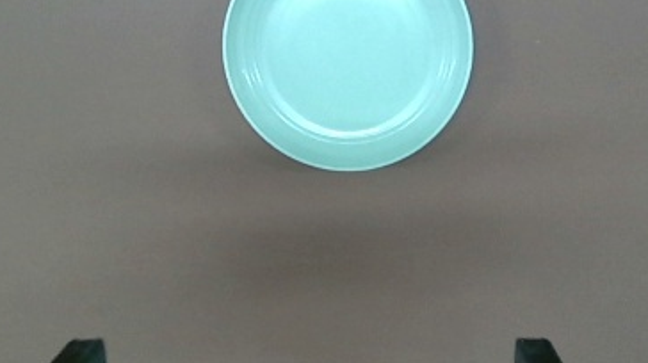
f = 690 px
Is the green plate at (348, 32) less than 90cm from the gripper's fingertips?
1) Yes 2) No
1
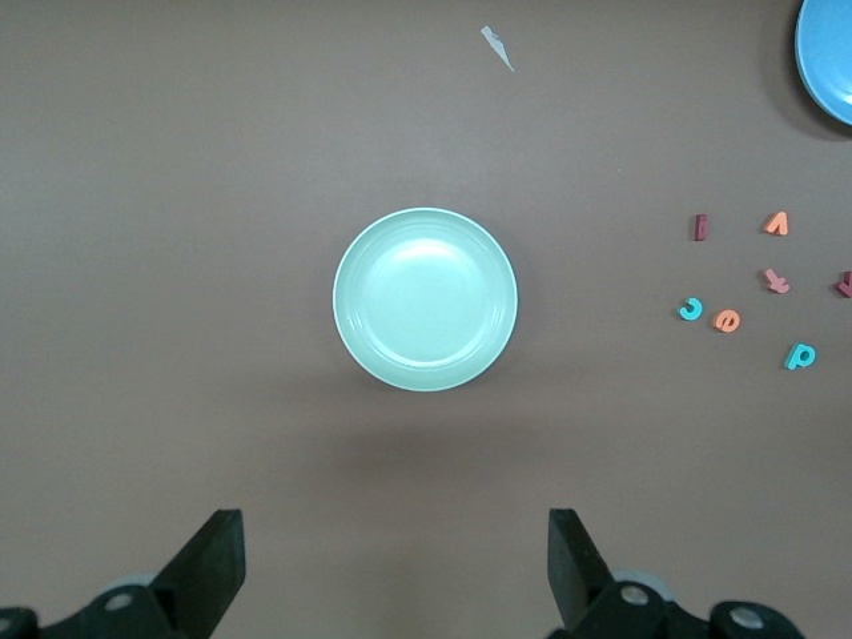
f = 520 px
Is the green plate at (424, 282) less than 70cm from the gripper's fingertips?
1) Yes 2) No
1
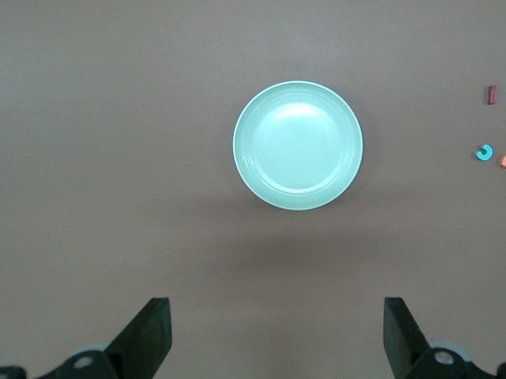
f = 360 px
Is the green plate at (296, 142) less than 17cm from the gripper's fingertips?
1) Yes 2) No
2
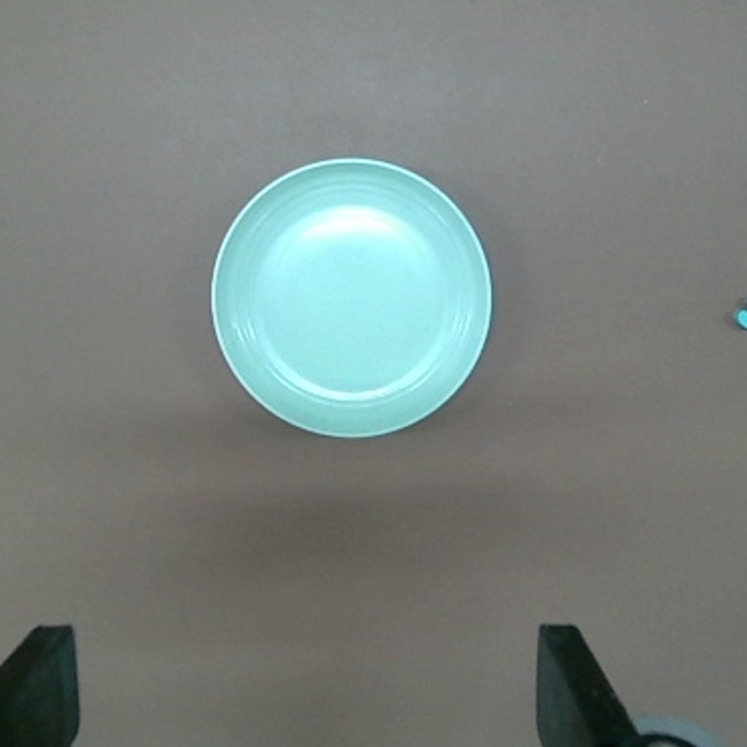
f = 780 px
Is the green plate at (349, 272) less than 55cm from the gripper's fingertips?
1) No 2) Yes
2
